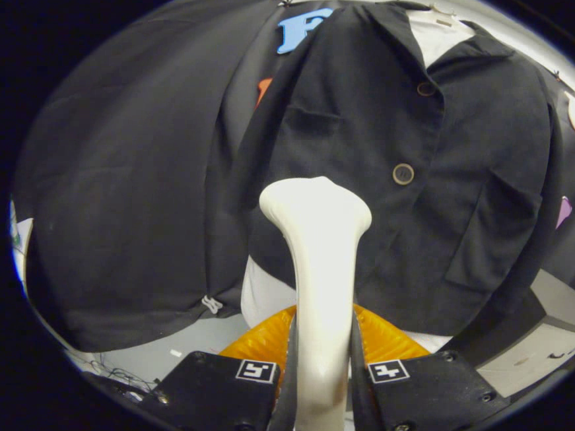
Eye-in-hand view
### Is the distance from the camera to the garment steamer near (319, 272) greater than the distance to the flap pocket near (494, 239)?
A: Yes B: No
B

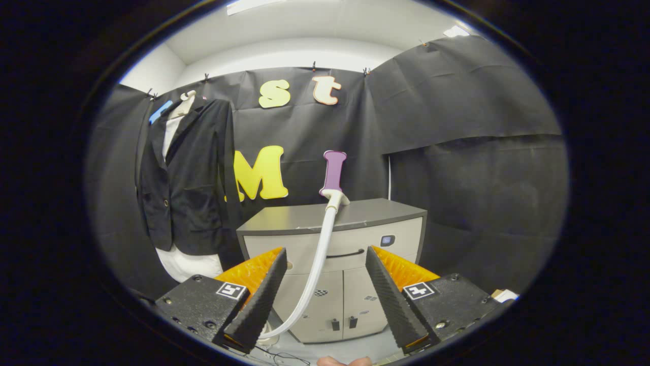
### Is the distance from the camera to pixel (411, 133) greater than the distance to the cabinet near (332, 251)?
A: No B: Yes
B

